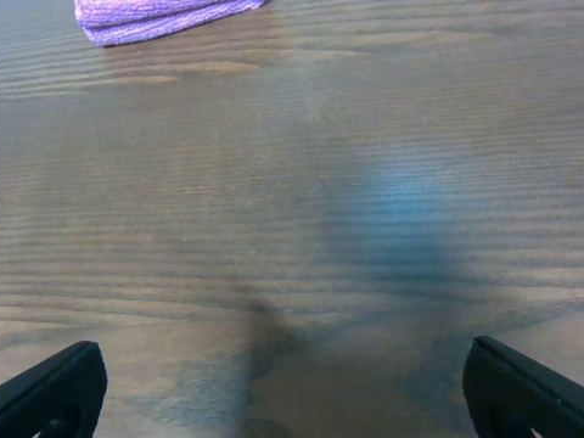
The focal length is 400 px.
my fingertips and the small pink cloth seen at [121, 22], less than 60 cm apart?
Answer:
yep
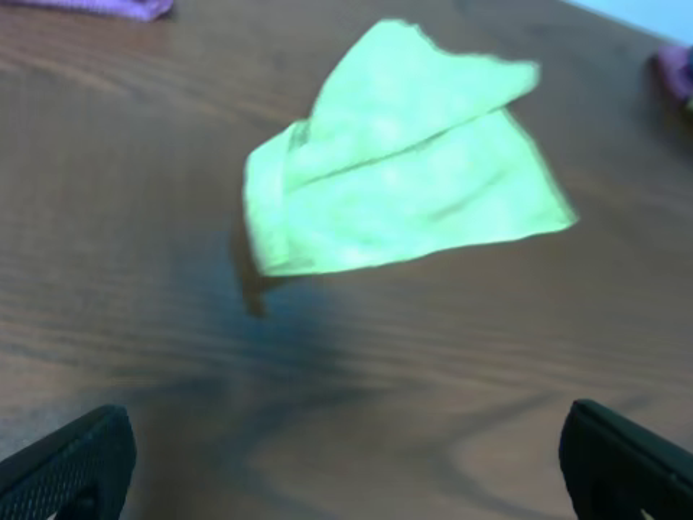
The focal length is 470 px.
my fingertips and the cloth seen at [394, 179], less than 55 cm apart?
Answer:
yep
